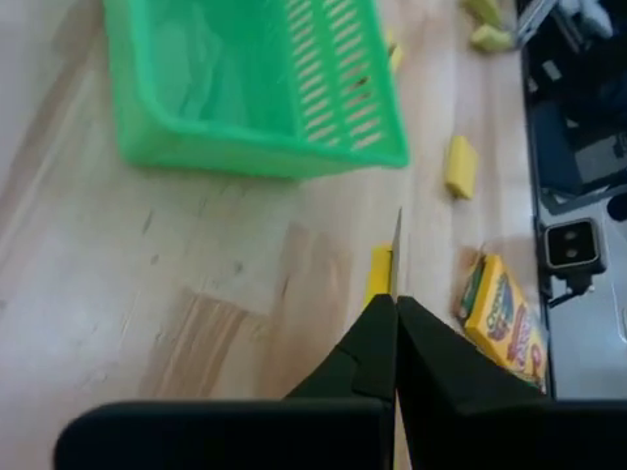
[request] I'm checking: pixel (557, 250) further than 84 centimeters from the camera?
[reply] no
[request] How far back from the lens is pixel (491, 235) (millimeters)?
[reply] approx. 339 millimeters
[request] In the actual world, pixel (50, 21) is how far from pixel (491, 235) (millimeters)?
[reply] approx. 310 millimeters
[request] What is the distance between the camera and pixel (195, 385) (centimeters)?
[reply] approx. 15.5 centimeters
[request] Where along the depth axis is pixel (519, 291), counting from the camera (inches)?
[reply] approx. 11.9 inches
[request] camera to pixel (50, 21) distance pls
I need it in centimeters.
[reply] approx. 15.9 centimeters
